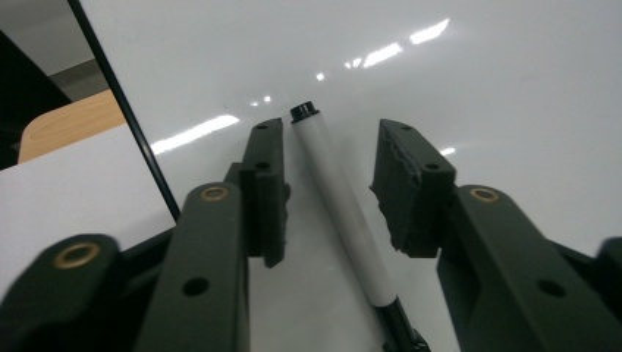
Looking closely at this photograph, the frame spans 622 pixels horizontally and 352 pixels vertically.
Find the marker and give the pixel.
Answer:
(341, 204)

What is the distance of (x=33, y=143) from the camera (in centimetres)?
34.7

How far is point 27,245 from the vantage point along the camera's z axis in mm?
252

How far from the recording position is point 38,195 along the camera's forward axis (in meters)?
0.278

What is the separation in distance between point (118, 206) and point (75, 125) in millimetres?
162

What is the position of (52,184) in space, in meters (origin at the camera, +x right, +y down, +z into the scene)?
(-0.233, 0.007, 0.283)

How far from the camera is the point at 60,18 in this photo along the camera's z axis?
1097 mm

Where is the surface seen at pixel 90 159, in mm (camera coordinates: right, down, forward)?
(-205, -16, 293)

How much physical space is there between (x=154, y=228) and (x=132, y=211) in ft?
0.088

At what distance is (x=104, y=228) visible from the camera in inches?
9.89

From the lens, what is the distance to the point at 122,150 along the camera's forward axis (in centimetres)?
29.5

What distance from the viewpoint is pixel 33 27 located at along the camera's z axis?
3.539ft

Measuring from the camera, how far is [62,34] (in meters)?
1.131
